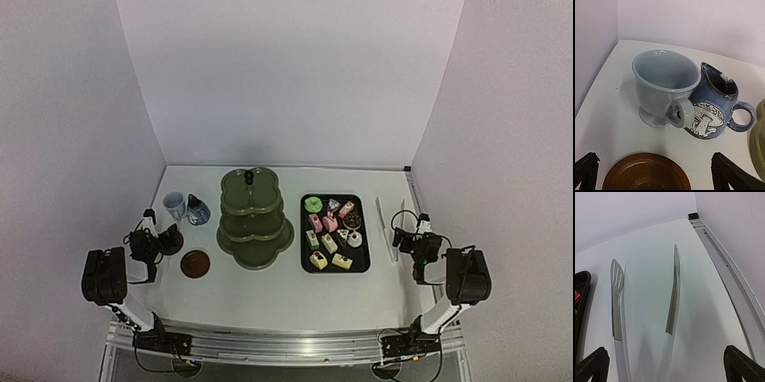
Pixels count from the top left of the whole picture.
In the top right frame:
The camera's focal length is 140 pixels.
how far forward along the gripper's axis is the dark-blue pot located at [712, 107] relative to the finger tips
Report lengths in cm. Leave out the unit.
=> 8
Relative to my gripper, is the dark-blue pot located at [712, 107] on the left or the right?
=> right
